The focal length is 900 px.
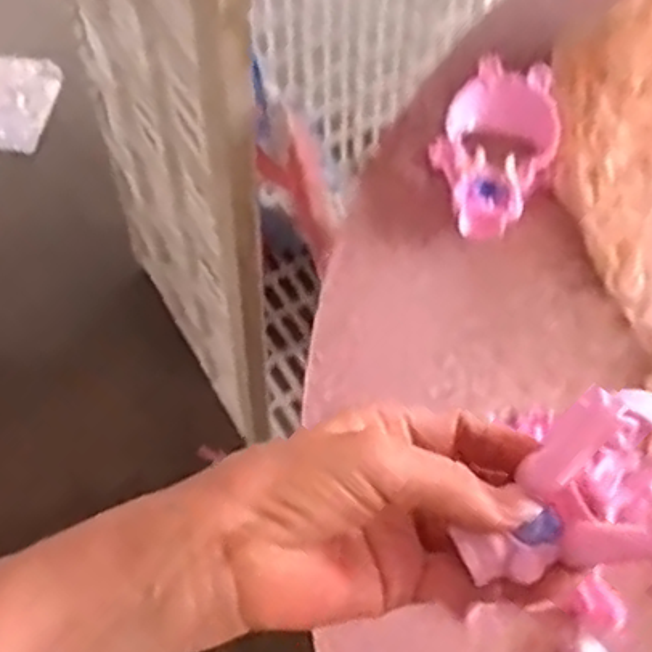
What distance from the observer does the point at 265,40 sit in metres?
1.196

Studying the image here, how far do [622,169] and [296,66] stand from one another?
0.833 metres

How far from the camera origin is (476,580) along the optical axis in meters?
0.317

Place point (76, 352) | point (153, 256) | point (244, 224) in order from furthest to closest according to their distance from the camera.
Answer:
point (76, 352), point (153, 256), point (244, 224)

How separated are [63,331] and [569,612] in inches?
43.57

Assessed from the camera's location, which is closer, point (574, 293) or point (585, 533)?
point (585, 533)

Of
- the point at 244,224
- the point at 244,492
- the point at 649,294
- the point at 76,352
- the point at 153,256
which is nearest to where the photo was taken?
the point at 244,492

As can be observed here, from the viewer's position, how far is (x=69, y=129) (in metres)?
1.572

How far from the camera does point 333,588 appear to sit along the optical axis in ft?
0.999

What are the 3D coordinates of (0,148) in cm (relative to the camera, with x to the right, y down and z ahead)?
(-56.2, -30.3, 157.6)

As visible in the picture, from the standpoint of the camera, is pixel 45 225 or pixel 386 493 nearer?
pixel 386 493

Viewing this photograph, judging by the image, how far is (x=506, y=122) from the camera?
0.538 metres

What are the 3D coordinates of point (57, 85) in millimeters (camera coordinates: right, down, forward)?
(-473, -415, 1619)

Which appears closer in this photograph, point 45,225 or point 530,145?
point 530,145

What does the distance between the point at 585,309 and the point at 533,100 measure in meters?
0.121

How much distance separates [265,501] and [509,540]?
0.088m

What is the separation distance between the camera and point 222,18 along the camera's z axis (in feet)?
1.814

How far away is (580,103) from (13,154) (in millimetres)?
1233

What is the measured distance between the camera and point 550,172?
1.776ft

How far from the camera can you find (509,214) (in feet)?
1.689

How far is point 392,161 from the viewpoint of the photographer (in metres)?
0.554

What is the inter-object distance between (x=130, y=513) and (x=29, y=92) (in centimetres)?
145.1

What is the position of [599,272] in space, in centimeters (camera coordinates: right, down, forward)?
(15.3, -2.8, 52.6)
